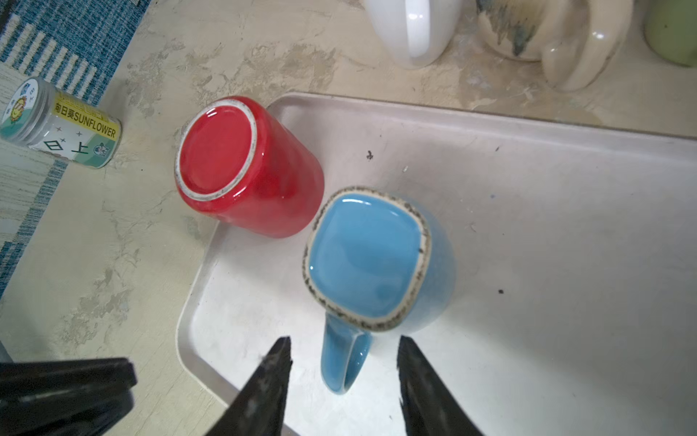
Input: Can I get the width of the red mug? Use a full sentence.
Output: The red mug has a width of 7.9 centimeters.
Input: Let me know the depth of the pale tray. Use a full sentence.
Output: The z-distance from the camera to the pale tray is 16.6 centimeters.
